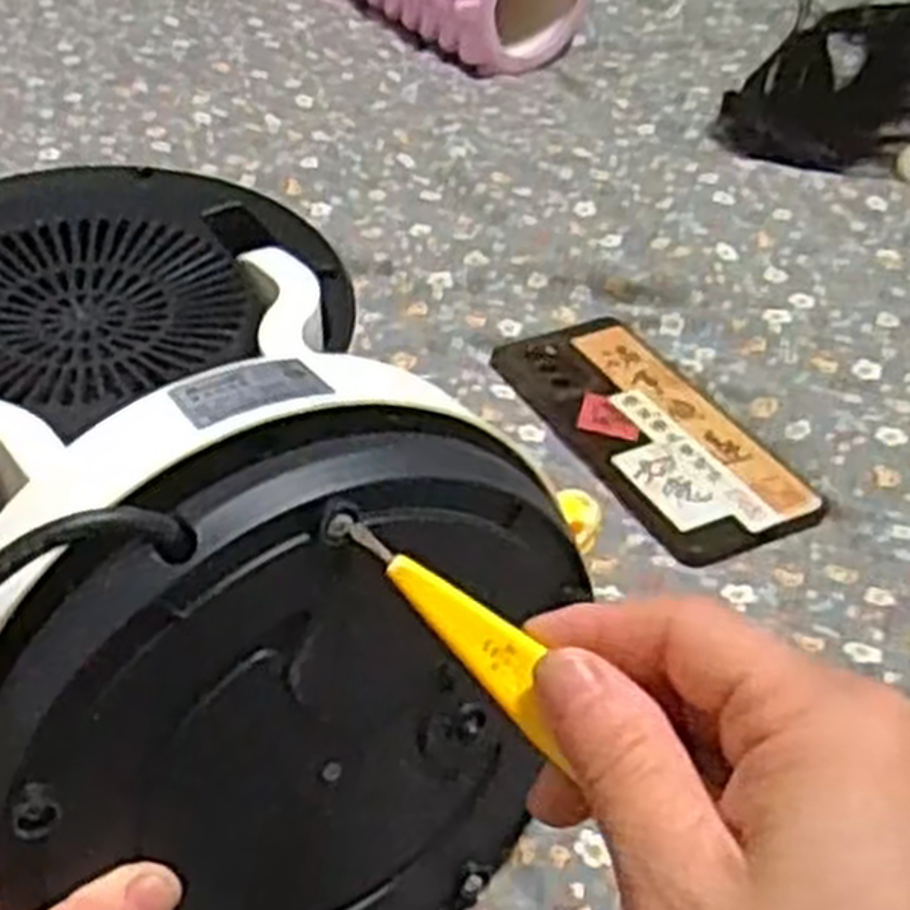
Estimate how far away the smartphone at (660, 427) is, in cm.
57.5
